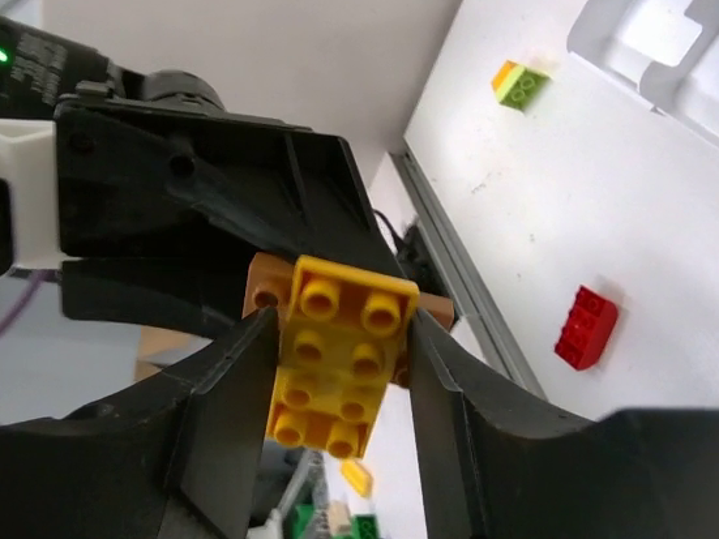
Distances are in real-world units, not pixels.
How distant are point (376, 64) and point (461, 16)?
14.2cm

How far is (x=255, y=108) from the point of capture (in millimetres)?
797

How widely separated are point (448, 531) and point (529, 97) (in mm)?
545

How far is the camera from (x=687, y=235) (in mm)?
357

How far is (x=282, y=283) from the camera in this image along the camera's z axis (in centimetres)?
15.4

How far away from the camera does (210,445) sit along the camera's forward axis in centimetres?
8.7

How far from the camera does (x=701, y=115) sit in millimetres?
354

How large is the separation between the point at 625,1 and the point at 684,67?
4.09 inches

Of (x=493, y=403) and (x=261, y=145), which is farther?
(x=261, y=145)

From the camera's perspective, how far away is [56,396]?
8.452 feet

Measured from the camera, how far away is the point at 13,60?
213 mm

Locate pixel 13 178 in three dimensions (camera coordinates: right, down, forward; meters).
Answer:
(-0.121, -0.032, 0.176)

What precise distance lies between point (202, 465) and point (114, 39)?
0.78m

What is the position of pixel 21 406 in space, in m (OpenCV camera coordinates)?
(-1.648, 0.668, 2.501)

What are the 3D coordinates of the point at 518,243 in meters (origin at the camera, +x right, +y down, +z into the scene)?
(0.166, -0.027, 0.533)

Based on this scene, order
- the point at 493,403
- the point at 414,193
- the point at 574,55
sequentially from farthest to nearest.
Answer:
the point at 414,193 → the point at 574,55 → the point at 493,403

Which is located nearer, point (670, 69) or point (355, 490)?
point (670, 69)

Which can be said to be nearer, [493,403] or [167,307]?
[493,403]

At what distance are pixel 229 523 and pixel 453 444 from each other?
0.05 metres

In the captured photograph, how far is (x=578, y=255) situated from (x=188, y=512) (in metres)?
0.44

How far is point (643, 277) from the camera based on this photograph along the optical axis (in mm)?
387

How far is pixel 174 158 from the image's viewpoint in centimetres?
16.5

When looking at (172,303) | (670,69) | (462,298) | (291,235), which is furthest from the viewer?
(462,298)
